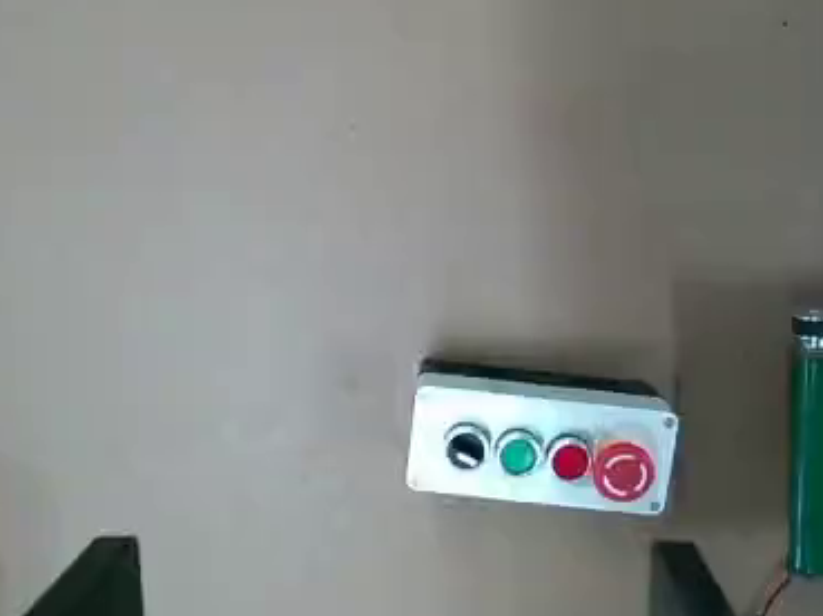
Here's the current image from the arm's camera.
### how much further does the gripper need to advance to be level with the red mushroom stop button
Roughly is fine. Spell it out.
Thirty-seven centimetres

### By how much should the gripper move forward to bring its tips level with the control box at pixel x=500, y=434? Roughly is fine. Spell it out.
Thirty-nine centimetres

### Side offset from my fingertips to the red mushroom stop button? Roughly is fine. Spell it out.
Eleven centimetres right

